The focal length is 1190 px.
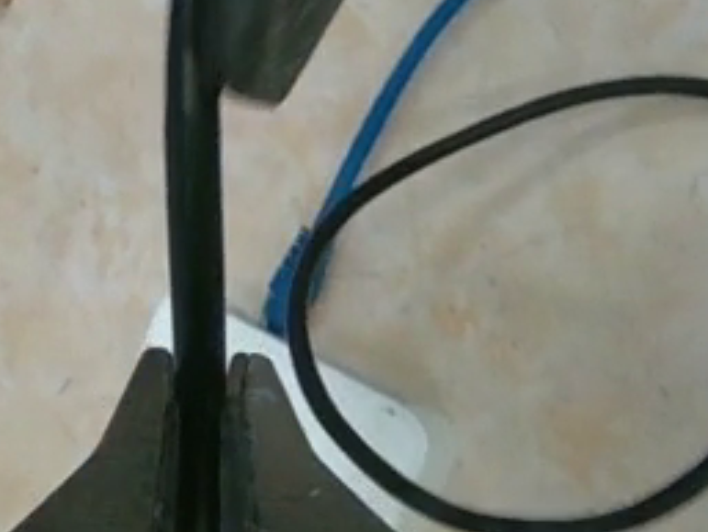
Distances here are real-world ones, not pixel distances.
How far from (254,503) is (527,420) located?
25.0 cm

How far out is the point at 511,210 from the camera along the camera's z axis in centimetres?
34.8

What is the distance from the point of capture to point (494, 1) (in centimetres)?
35.7

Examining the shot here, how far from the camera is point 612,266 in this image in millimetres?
332

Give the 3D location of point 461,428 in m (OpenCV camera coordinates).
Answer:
(0.029, 0.046, 0.347)

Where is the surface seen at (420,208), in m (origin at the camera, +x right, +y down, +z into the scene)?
(0.019, -0.017, 0.361)

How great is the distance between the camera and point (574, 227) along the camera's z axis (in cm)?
33.8

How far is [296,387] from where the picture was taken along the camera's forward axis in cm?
35.2

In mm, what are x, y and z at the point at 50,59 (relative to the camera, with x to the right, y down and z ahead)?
(-116, -79, 444)

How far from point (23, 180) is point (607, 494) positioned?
24.4 cm

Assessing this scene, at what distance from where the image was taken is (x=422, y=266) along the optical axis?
0.359 meters

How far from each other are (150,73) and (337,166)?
88 millimetres

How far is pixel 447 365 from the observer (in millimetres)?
352

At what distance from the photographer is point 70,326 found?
425 mm

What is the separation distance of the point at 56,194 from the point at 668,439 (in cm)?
23.4

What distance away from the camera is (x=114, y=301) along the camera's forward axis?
415mm

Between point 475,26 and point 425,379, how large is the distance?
106mm

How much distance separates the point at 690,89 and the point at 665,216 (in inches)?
1.34
